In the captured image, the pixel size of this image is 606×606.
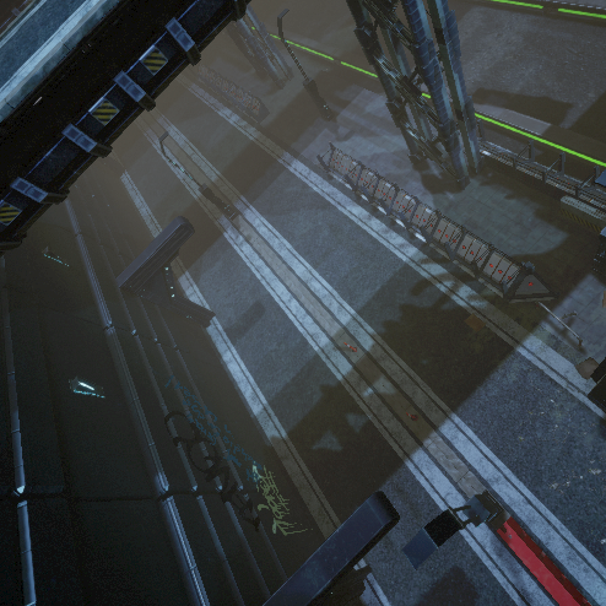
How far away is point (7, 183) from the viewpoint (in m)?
7.78

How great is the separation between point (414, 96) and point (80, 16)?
9.65 m

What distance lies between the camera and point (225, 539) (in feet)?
32.3

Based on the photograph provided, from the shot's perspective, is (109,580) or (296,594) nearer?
(109,580)

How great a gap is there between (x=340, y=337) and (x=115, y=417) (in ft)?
26.6

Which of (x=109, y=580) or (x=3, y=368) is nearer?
(x=109, y=580)

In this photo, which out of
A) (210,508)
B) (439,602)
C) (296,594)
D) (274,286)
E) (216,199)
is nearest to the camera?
(296,594)

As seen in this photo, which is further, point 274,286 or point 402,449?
point 274,286

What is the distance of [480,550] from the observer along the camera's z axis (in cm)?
1106

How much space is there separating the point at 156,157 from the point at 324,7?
1685 cm

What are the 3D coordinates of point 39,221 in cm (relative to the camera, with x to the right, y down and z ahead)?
(-994, -319, 1539)

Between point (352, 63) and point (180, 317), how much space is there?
17663 mm

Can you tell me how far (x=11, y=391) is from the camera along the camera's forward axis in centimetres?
854

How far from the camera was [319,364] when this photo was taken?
615 inches

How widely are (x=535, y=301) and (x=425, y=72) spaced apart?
792cm

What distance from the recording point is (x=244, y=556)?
390 inches

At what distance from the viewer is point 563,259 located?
1236cm

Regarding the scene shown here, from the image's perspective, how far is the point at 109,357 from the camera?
40.1ft

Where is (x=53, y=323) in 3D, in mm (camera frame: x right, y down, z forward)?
(-6851, 487, 11442)

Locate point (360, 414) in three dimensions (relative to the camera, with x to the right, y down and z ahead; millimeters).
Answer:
(2066, 3825, 14109)

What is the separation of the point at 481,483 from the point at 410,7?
13.0 m

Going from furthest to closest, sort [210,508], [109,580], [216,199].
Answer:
[216,199] > [210,508] > [109,580]

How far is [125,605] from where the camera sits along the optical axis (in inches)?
288
